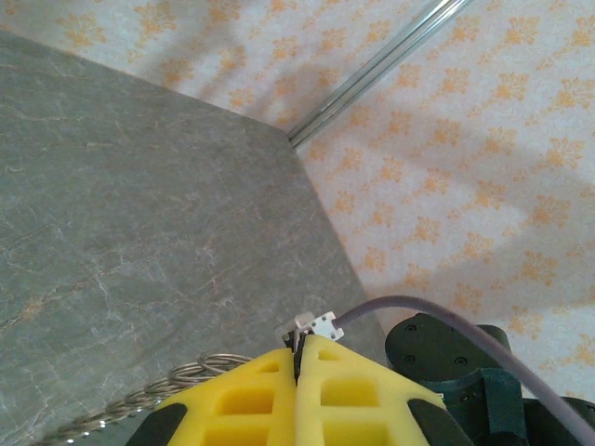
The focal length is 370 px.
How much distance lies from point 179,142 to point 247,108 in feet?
0.75

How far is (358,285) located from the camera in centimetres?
72.4

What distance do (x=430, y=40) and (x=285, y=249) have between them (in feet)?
1.63

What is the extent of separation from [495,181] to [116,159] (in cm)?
59.9

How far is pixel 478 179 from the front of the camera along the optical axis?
25.60 inches

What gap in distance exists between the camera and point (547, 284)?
58.7cm

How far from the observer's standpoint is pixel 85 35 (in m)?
0.47

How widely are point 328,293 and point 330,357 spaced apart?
0.55 metres

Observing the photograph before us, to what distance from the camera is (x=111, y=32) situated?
0.48 m

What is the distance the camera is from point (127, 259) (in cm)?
38.3

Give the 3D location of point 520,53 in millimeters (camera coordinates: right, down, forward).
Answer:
(386, -290, 615)

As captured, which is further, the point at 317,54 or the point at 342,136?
the point at 342,136

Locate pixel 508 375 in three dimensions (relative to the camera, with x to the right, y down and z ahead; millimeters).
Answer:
(109, 77, 183)

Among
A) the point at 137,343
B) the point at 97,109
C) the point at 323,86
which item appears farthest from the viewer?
the point at 323,86

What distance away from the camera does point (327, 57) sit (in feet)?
2.28

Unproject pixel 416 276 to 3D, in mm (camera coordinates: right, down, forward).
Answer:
(242, 102, 712)

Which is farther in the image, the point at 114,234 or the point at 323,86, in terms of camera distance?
the point at 323,86

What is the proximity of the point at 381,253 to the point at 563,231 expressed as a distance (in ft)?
1.02

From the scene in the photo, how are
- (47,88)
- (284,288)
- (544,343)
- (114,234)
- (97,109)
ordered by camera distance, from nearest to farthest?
1. (114,234)
2. (47,88)
3. (97,109)
4. (284,288)
5. (544,343)

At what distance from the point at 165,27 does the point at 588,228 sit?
0.69m

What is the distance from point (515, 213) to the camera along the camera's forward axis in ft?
2.02

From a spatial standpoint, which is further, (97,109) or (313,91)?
(313,91)

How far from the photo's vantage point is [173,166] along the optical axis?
50.9cm
